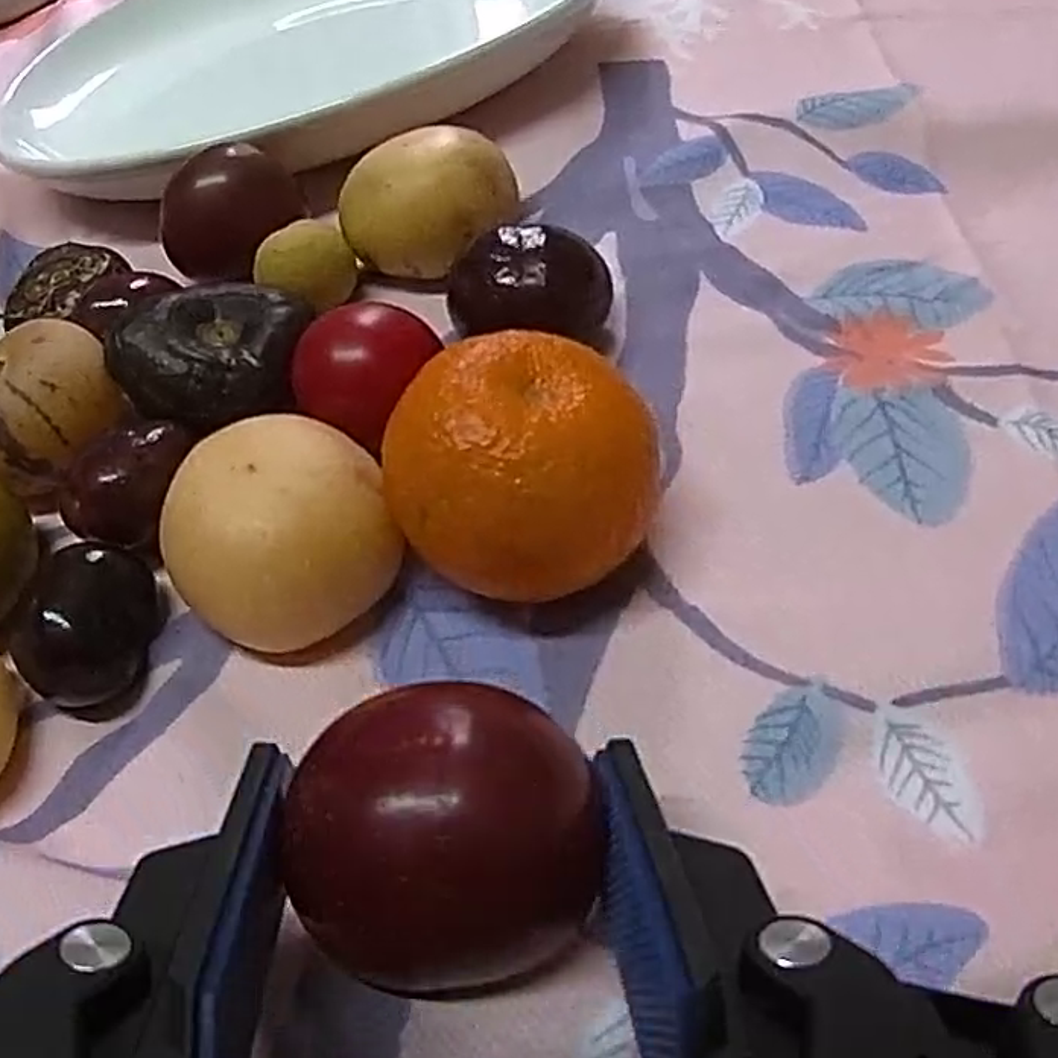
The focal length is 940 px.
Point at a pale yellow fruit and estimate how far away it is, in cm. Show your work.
Location: (285, 535)
Opposite edges: (227, 427), (333, 638)
Size in the image = √((333 − 227)² + (638 − 427)²) = 236 px
Real size ≈ 4.2 cm
Distance = focal length × real size ÷ size in the image = 940 × 4.2 ÷ 236 = 16.7 cm
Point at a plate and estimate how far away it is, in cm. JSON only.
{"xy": [306, 11], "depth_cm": 37.8}
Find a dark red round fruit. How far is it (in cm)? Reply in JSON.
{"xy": [435, 853], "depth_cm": 9.3}
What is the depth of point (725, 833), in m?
0.127
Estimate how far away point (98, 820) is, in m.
0.148
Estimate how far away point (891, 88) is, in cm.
24.0
